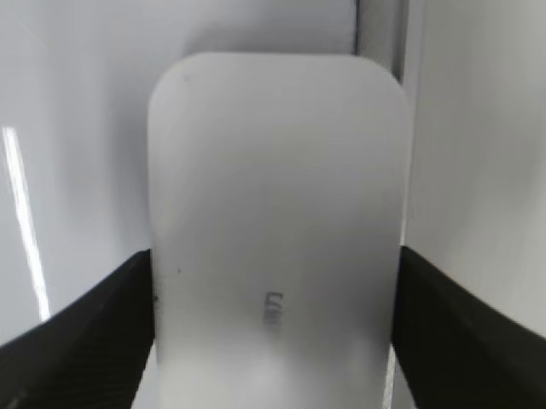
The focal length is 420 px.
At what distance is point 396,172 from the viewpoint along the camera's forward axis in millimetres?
97

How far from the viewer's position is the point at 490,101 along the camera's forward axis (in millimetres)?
123

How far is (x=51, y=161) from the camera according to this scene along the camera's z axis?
5.12 inches

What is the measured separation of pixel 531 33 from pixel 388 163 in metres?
0.062

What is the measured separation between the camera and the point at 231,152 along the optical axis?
10.0 centimetres

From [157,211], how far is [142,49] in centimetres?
4.9

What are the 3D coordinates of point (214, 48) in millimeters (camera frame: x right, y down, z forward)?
(-17, -40, 119)

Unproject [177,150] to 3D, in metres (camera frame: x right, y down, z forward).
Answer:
(-0.023, -0.009, 0.100)

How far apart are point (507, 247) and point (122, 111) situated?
0.417ft

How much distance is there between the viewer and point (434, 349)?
0.293ft

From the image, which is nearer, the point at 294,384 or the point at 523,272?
the point at 294,384

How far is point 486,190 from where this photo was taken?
5.12 inches

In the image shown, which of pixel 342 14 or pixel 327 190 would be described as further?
pixel 342 14

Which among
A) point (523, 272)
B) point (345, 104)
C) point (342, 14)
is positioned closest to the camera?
point (345, 104)

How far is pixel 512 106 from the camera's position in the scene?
0.403 feet

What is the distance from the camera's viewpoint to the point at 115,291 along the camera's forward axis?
9.3 centimetres

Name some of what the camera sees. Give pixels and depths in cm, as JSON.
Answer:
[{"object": "eraser", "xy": [273, 170], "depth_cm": 10.0}]

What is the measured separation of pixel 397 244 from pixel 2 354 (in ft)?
0.270
